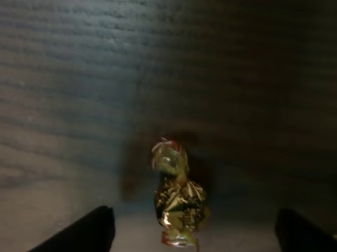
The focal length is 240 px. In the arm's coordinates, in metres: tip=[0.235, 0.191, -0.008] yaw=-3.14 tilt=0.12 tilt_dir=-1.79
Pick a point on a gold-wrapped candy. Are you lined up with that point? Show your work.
Gold-wrapped candy: pixel (179, 200)
Where the gripper would land: (200, 206)
Offset right in the picture ≈ -0.008 m
Offset up in the picture ≈ 0.005 m
Picture right, in the arm's axes = (cos(yaw), sin(yaw)) = (cos(-3.14), sin(-3.14)) = (-1.000, -0.002)
Picture up, in the arm's axes = (-sin(yaw), cos(yaw)) = (0.002, -1.000)
Move = offset right · picture right + offset up · picture up = -0.008 · (-1.000, -0.002) + 0.005 · (0.002, -1.000) = (0.008, -0.005) m
Goal = tip + move = (0.235, 0.191) + (0.008, -0.005) = (0.243, 0.186) m
Length of the move = √(0.008² + (-0.005)²) = 0.009 m
Lined up (within 0.02 m)? 0.009 < 0.02, so yes
